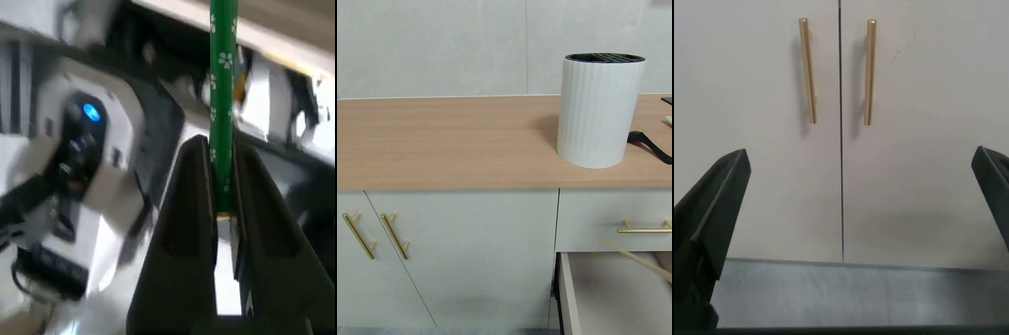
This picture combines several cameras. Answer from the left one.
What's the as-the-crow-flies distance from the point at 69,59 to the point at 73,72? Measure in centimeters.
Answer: around 1.7cm
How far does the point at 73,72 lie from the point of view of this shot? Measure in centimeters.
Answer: around 43.6cm
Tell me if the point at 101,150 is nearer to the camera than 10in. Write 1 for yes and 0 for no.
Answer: 0
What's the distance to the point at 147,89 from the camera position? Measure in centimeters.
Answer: around 42.2cm
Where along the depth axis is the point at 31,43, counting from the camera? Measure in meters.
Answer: around 0.444m
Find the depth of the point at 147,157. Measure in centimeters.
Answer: around 46.4cm
